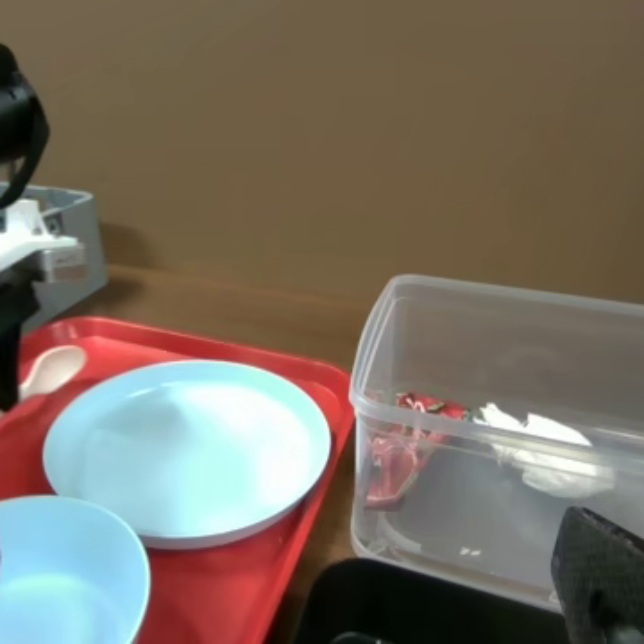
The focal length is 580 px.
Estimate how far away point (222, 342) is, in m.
0.504
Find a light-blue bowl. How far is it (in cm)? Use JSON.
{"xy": [72, 589], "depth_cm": 28.4}
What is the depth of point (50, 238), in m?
0.396
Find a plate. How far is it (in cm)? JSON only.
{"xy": [192, 446], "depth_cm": 39.7}
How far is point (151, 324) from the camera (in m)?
0.570
